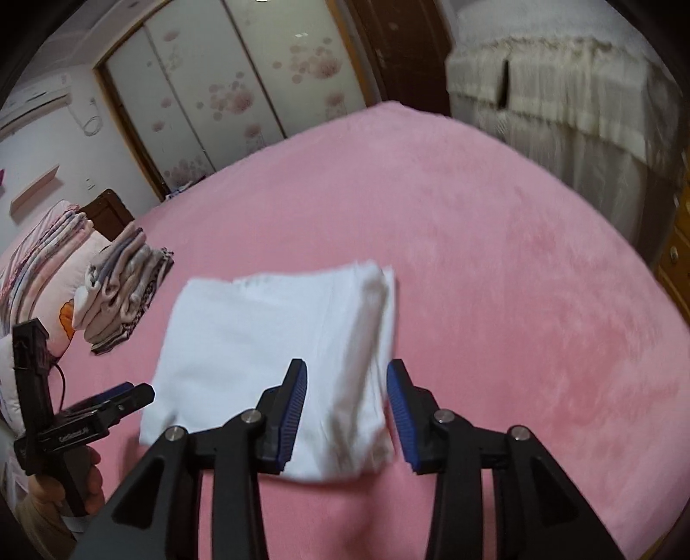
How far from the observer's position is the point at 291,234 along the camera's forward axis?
1.325 ft

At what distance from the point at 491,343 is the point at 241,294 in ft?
0.956

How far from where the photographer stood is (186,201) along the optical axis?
1095 mm

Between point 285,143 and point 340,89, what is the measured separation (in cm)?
95.5

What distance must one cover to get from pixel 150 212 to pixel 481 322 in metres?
2.098

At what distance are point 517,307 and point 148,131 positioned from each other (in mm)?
2873

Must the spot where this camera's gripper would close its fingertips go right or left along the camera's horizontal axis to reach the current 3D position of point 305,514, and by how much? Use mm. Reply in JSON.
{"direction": "left", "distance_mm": 30}

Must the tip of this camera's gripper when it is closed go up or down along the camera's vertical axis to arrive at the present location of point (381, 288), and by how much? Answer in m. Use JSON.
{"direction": "up", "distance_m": 0.044}

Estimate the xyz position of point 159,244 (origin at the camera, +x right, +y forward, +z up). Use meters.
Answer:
(-0.673, 0.763, 0.186)

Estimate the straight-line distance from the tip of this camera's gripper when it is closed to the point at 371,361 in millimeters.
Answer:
76

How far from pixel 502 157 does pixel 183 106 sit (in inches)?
95.82

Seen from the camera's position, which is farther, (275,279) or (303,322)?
(275,279)

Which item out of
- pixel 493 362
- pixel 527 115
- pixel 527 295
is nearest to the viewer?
pixel 493 362

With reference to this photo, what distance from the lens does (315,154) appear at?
0.745 meters

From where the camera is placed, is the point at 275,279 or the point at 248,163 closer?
the point at 275,279

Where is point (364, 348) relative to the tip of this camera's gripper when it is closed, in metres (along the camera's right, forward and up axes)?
(0.013, 0.075, -0.004)

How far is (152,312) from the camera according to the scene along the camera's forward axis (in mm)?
430

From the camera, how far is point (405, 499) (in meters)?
0.130

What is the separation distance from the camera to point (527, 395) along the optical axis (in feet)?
0.471

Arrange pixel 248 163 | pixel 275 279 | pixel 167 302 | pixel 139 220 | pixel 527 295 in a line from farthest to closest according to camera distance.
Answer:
pixel 139 220, pixel 248 163, pixel 167 302, pixel 275 279, pixel 527 295

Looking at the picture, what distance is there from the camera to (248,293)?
0.323 meters

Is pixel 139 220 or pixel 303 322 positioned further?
pixel 139 220

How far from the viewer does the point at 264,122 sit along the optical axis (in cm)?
171.9

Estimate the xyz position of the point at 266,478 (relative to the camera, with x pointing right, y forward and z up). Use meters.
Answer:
(-0.062, 0.162, -0.141)

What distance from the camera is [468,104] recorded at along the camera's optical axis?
3.770 ft

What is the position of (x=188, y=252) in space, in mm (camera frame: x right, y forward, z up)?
(-391, 560, 109)

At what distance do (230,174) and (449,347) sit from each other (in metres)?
1.301
